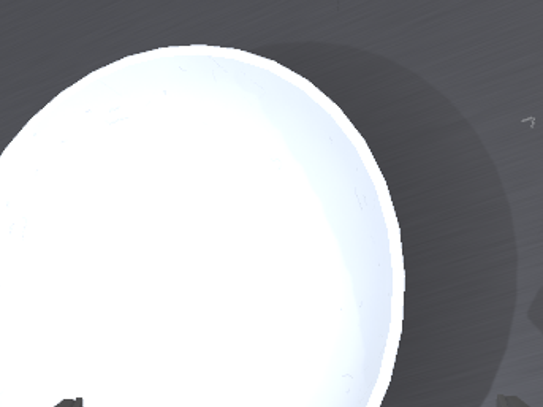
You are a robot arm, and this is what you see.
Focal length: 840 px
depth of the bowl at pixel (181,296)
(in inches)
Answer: Its depth is about 10.7 inches.
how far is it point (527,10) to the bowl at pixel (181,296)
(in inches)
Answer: Straight line: 5.6 inches.
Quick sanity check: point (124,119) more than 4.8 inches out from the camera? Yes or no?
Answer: Yes.
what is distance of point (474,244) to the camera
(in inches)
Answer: About 9.5 inches.
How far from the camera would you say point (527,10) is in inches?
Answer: That's 9.9 inches.
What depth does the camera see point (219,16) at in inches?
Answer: 11.6 inches.
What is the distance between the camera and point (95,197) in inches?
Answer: Somewhere near 11.2 inches.
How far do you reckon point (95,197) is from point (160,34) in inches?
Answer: It comes to 2.6 inches.
